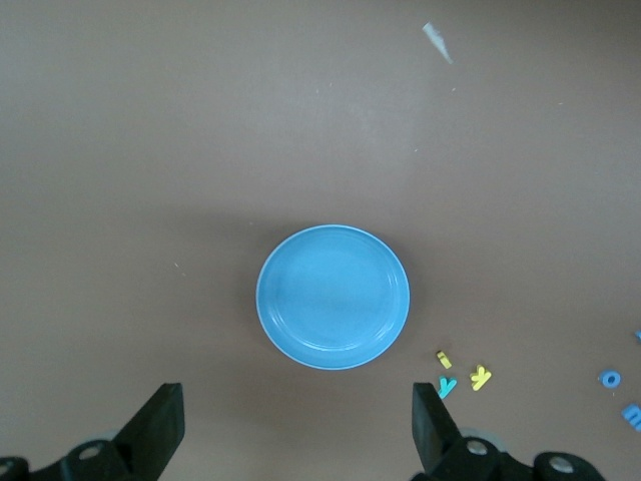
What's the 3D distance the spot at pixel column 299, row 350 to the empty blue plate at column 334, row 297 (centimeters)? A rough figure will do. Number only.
9
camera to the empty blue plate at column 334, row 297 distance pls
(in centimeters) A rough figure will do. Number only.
52
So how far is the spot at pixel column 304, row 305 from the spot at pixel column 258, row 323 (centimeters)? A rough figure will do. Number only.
7
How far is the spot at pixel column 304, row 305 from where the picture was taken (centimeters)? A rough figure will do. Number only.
52
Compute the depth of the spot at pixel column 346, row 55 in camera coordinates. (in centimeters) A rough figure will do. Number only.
47
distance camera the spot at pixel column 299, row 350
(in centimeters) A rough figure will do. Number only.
52
